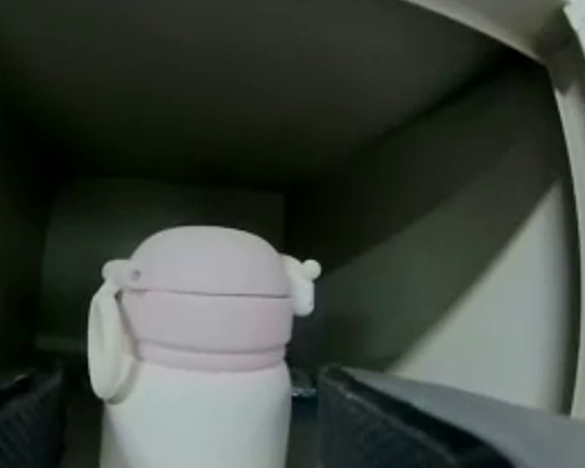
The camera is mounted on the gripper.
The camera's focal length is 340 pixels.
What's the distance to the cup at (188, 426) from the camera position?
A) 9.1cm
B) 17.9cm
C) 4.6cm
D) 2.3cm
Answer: A
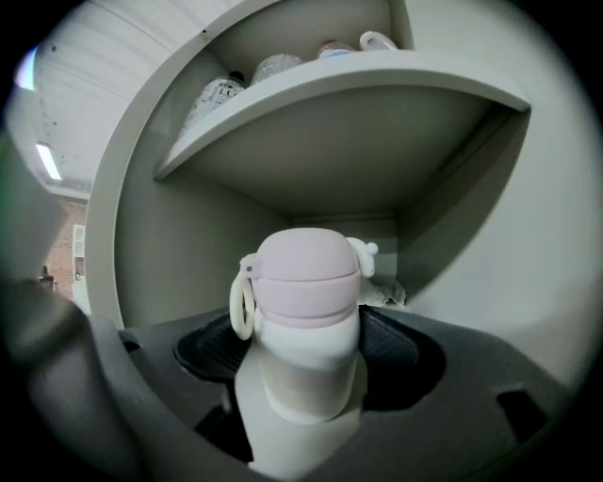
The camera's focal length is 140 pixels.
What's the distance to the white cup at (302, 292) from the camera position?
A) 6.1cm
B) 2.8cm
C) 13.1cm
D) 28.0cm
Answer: A
